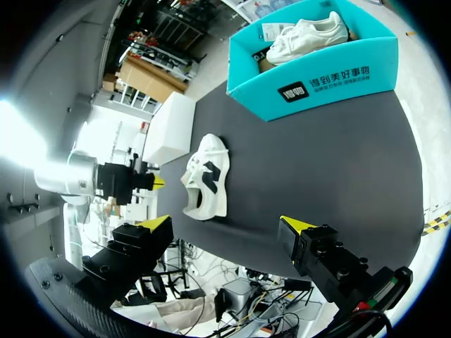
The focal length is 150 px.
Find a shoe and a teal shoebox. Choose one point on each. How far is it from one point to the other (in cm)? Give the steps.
Shoe: at (202, 179), depth ≈ 42.6 cm
Teal shoebox: at (339, 79), depth ≈ 18.9 cm
Difference in the image plane ≈ 35.5 cm
Depth difference = 42.6 − 18.9 = 23.7 cm
Distance = √(difference in the image plane² + depth difference²) = √(35.5² + 23.7²) = 42.7 cm
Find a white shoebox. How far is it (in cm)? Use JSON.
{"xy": [168, 142], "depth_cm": 60.6}
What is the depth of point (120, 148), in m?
3.756
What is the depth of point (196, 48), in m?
3.584
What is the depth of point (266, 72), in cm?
22.6
